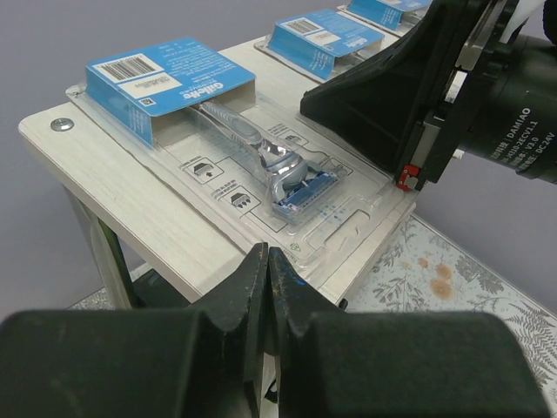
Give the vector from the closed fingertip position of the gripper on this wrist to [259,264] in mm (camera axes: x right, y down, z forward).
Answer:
(-3, 0, -33)

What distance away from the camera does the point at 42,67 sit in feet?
0.94

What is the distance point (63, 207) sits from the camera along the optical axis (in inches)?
15.13

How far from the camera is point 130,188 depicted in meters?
0.17

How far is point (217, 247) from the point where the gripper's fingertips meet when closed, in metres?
0.02

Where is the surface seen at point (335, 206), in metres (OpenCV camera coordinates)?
(0.034, -0.003, 0.183)

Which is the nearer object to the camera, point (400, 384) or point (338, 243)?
point (400, 384)

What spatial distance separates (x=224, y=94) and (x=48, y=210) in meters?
0.28

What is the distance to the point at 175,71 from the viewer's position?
0.21 metres

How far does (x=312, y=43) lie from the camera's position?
0.28 meters

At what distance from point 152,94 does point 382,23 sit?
12.55 inches

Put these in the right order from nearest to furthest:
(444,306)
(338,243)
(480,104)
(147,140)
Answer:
(480,104) → (338,243) → (147,140) → (444,306)

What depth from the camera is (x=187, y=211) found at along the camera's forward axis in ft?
0.54

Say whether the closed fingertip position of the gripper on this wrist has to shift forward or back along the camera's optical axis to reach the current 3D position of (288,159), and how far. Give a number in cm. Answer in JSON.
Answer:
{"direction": "forward", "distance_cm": 3.0}

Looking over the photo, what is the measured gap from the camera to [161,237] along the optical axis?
0.501 feet

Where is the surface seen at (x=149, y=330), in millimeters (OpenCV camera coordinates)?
(-12, 11, 32)

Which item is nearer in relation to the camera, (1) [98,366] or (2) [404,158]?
(1) [98,366]

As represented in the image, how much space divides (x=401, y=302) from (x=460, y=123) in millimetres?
470

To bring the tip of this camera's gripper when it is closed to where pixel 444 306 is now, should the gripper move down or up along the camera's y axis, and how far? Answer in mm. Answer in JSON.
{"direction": "down", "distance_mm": 141}

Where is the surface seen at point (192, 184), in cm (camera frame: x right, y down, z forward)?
(-4.1, -1.5, 17.7)

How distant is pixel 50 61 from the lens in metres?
0.29

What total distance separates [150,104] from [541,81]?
0.603ft

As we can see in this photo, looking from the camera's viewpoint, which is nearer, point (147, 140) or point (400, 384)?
point (400, 384)

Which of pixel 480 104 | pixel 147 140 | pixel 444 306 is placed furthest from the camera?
pixel 444 306

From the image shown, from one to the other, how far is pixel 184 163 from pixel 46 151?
0.07m

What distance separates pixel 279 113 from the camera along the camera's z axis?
0.23m

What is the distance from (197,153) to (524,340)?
62.7cm
